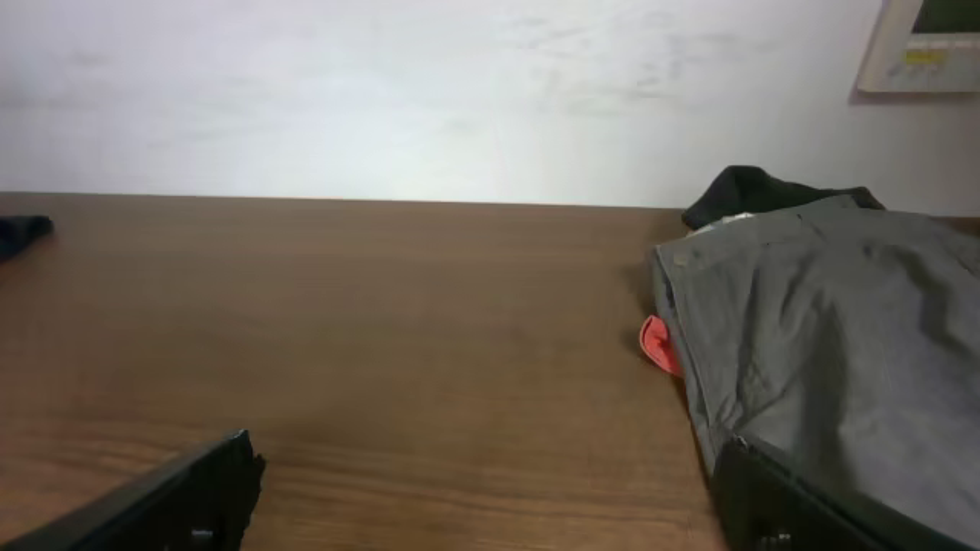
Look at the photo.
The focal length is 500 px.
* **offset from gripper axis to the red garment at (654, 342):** right by 12.5cm, down by 12.9cm
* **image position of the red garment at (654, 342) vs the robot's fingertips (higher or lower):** higher
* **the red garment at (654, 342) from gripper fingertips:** 30.4cm
